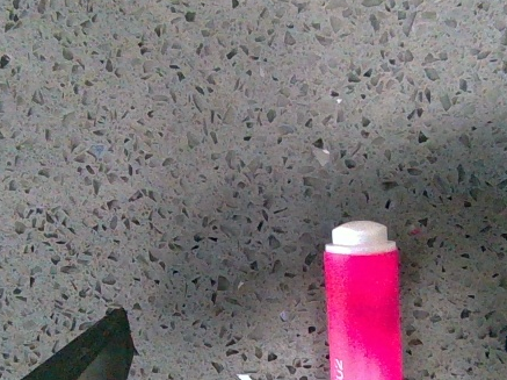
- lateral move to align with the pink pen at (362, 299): 10 millimetres to the right
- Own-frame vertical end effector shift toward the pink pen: up
